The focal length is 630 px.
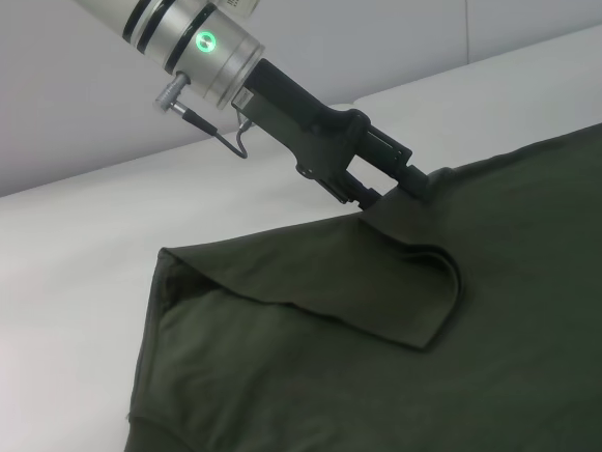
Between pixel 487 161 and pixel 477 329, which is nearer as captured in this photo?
pixel 477 329

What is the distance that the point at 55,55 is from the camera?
2.589 feet

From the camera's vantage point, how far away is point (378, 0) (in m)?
0.91

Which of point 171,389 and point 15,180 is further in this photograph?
point 15,180

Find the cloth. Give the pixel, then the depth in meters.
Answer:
[465,218], 0.511 meters

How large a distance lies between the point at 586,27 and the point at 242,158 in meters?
0.68

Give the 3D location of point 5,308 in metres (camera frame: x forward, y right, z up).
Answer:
(0.528, -0.243, -0.068)

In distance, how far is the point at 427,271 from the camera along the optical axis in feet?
1.47

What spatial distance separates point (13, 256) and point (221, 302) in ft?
0.89

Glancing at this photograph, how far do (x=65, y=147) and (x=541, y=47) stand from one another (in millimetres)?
731

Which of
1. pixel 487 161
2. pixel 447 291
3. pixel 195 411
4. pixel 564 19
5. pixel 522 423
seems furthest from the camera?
pixel 564 19

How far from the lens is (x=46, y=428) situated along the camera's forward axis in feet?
1.27

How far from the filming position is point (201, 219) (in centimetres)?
62.0

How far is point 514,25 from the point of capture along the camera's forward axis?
1.01 meters

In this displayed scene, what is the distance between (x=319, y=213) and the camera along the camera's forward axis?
23.05 inches

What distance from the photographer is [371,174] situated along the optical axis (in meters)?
0.65

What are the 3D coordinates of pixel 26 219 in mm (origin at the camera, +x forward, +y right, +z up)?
(701, -300, 7)

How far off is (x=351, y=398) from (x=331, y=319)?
3.02 inches
